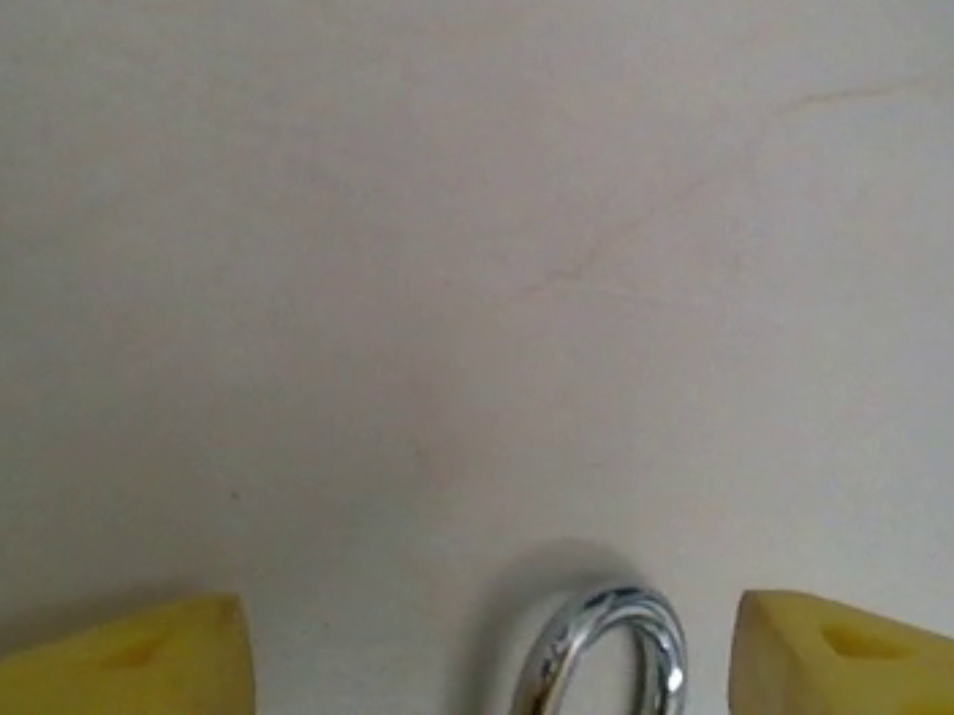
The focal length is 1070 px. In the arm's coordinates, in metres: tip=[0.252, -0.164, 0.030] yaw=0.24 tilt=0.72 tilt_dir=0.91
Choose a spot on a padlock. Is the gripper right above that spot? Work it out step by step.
Padlock: at (583, 613)
Where the gripper would land: (394, 595)
Gap right in the picture: about 0.022 m
Gap up in the picture: about -0.005 m
Picture right, in the arm's axes = (cos(yaw), sin(yaw)) = (cos(0.24), sin(0.24)) = (0.971, 0.238)
Picture up, in the arm's axes = (-sin(yaw), cos(yaw)) = (-0.238, 0.971)
Move = gap right * picture right + gap up * picture up = 0.022 * (0.971, 0.238) + (-0.005) * (-0.238, 0.971) = (0.023, 0.000) m
New position = tip + move = (0.252, -0.164) + (0.023, 0.000) = (0.275, -0.164) m
Length of the move = sqrt(0.023^2 + 0.000^2) = 0.023 m
Lined up (within 0.02 m)? 0.023 >= 0.02, so no
